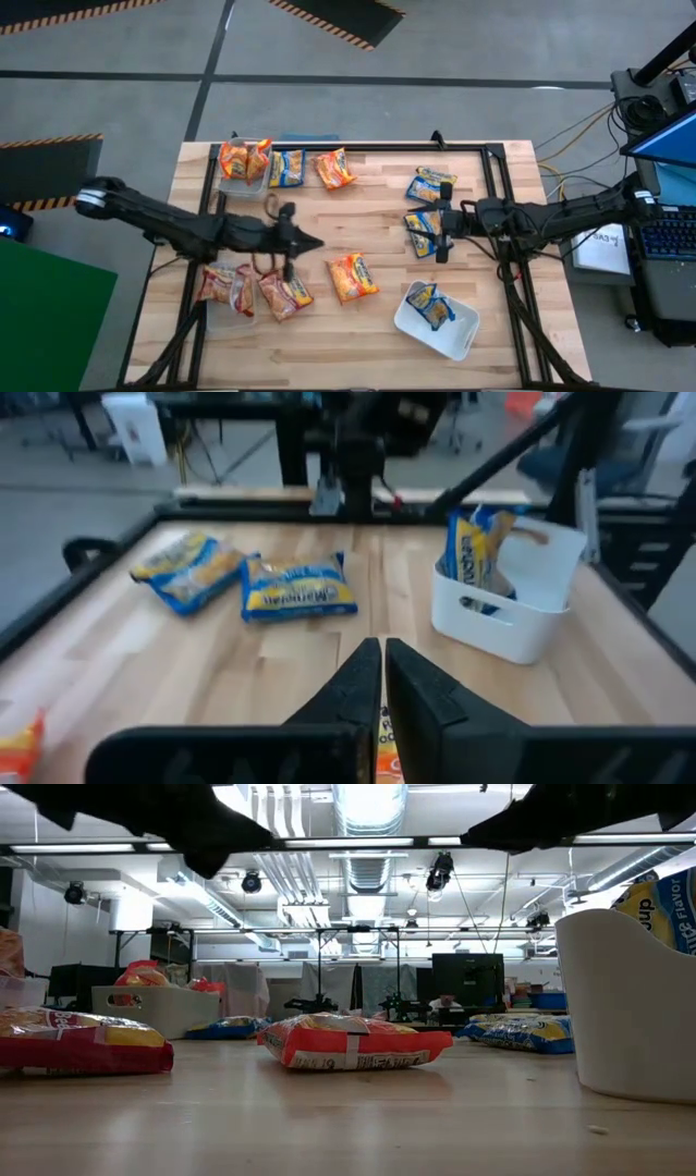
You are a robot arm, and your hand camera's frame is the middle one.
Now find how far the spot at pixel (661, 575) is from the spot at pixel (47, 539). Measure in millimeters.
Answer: 3233 millimetres
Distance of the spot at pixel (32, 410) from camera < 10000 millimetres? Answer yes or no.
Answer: Yes
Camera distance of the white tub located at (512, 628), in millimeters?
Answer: 348 millimetres
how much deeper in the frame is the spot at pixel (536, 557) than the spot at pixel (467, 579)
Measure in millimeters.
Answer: 105 millimetres
